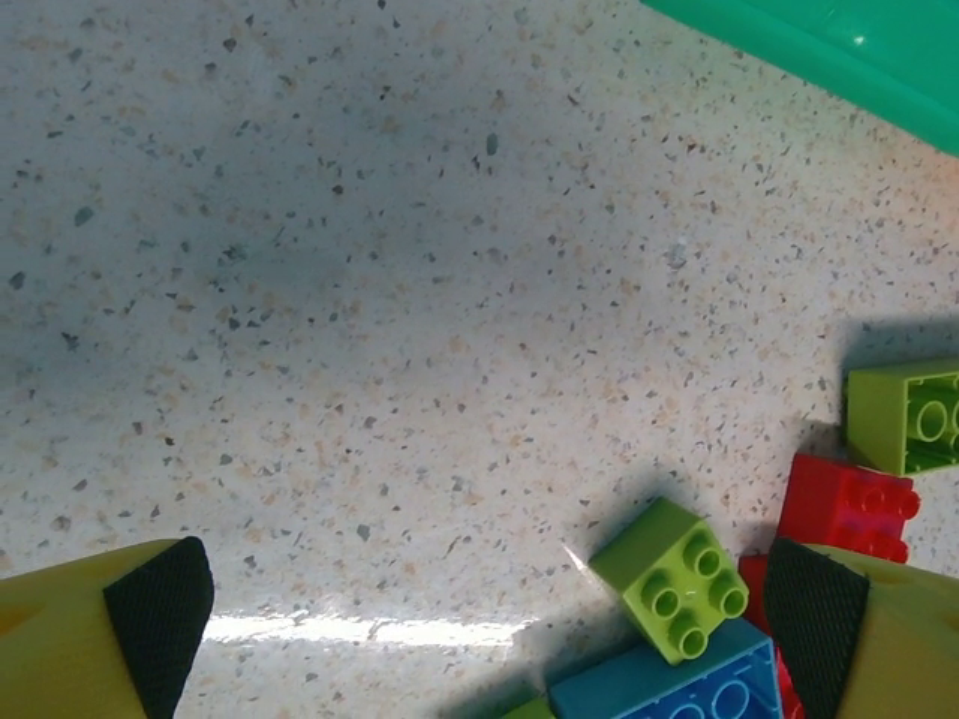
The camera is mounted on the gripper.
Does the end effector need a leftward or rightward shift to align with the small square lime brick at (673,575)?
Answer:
right
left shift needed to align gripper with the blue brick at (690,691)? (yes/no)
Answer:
no
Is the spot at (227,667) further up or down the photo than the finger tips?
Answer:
down
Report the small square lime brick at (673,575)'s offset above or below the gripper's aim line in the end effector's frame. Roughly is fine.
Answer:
down: 53 mm
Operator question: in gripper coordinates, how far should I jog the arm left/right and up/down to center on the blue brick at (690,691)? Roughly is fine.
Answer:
right: 58 mm, down: 87 mm
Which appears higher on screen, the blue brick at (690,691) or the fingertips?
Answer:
the fingertips
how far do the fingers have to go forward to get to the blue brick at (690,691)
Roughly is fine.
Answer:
approx. 37 mm
